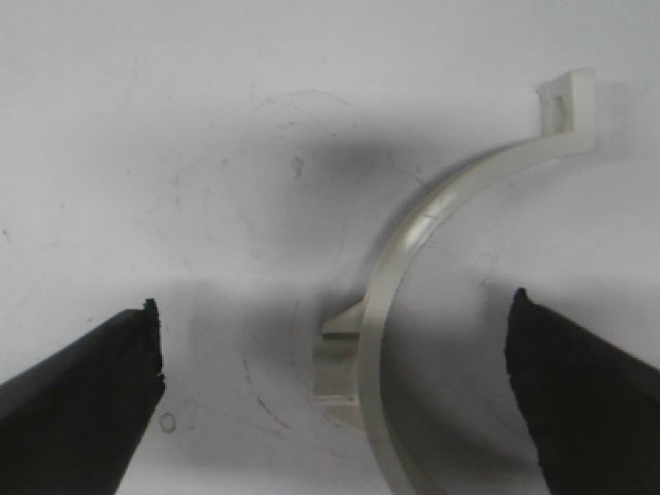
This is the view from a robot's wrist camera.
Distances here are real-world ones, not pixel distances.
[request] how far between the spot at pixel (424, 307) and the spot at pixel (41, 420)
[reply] about 10.4 cm
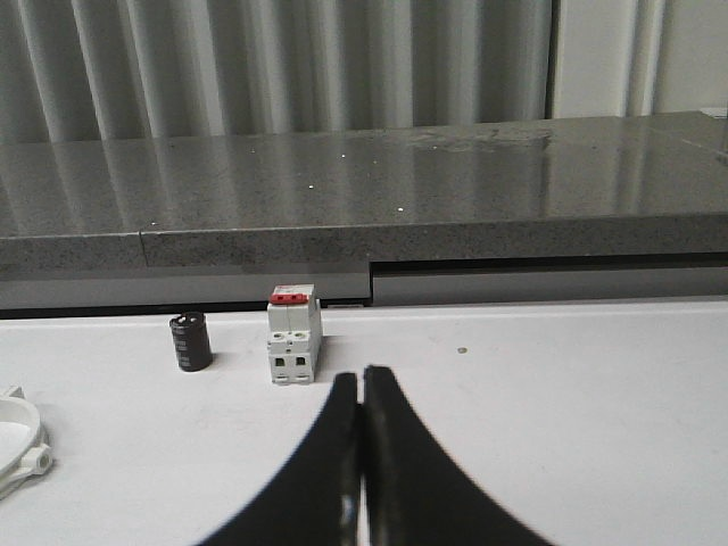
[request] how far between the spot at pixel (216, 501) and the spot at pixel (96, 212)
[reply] about 41.3 cm
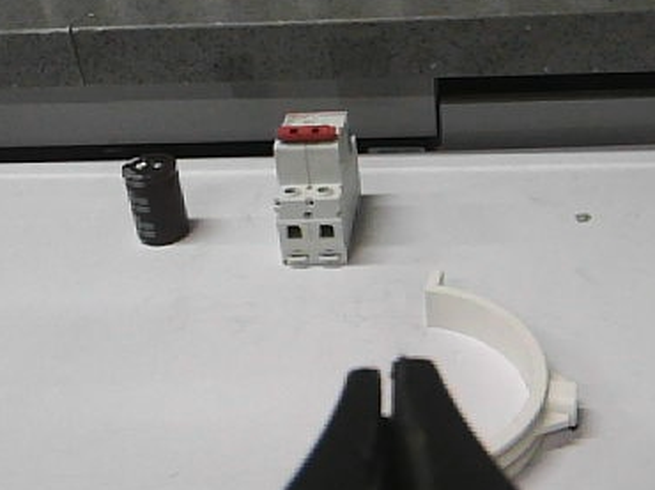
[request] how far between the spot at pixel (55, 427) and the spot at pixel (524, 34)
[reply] about 33.6 cm
